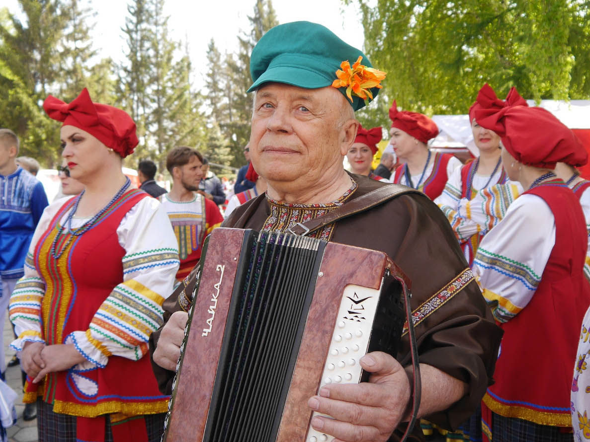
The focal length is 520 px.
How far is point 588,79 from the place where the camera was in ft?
29.0

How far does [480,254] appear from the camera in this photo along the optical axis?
3030mm

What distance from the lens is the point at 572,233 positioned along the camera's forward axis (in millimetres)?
2818

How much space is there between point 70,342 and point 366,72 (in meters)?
1.94

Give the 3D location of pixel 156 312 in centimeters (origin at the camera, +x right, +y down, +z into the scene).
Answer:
(-71, 47, 265)

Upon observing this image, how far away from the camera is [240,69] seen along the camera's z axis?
50.2 m

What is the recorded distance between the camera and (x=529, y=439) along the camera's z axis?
9.21 feet

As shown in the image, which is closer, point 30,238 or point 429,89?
point 30,238

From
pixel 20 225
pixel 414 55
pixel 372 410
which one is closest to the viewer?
pixel 372 410

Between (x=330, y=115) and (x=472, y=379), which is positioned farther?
(x=330, y=115)

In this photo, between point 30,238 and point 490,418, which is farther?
point 30,238

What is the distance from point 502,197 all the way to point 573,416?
87.5 inches

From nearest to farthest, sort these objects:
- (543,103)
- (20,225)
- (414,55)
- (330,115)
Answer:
(330,115) < (20,225) < (543,103) < (414,55)

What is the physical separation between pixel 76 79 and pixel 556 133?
35.5 m

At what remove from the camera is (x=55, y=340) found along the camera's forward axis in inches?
105

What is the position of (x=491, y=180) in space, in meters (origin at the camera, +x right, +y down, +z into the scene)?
(1.81, -0.38, 4.75)

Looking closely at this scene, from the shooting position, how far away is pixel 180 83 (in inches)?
1870

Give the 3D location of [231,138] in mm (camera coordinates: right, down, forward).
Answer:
(-6337, -8192, 51360)

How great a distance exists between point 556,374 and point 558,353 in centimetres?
11

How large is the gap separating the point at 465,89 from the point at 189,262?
27.9 ft

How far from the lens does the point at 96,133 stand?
9.37 feet

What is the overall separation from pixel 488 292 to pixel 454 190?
7.24 feet

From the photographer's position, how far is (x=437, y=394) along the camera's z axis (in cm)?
146
